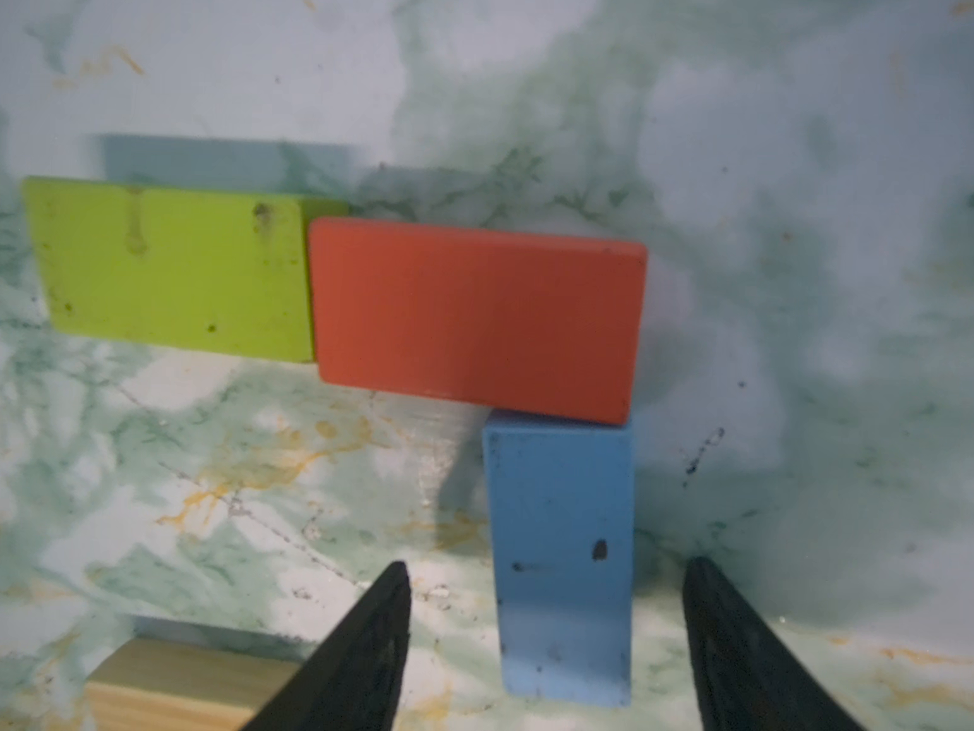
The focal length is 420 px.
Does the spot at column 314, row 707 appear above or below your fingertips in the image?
below

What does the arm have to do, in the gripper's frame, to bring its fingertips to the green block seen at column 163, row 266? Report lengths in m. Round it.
left: 0.07; up: 0.06; forward: 0.02

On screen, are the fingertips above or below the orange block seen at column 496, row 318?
below

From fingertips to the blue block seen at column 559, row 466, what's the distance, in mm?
34

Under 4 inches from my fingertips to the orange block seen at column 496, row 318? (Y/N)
Y

